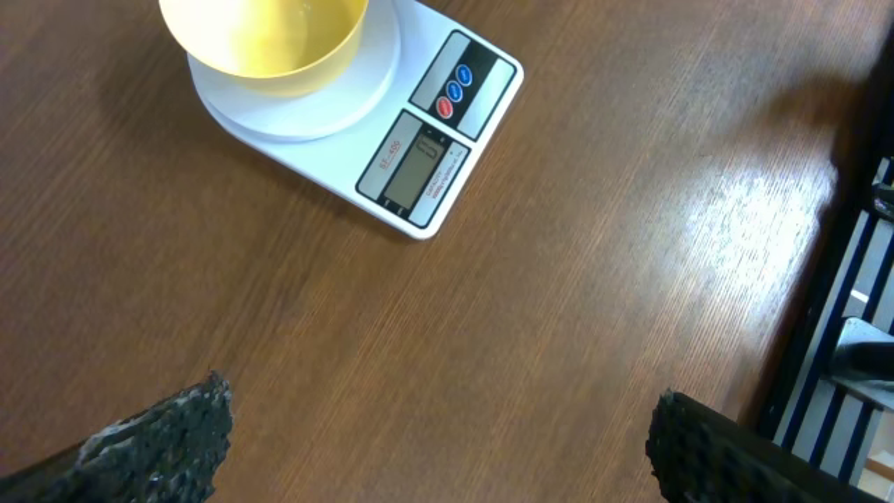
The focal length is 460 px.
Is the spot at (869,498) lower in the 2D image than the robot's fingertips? Yes.
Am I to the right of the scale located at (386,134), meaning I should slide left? Yes.
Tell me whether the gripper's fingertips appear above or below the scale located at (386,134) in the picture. In the picture, the gripper's fingertips are below the scale located at (386,134).
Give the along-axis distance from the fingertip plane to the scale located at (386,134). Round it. Moving straight along its axis, the tool tip reaches the level of the scale located at (386,134) after 24cm.
